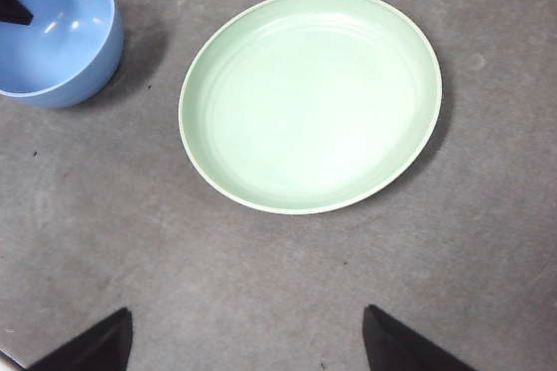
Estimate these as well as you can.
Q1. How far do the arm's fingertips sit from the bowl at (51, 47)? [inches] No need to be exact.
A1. ~17 in.

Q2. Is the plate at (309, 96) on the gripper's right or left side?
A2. Right.

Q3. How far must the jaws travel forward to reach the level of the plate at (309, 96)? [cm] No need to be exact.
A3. ~27 cm.

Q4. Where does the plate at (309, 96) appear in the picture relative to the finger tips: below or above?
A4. Above.

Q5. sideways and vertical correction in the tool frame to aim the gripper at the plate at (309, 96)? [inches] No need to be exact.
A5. Right: 2 in, up: 1 in.

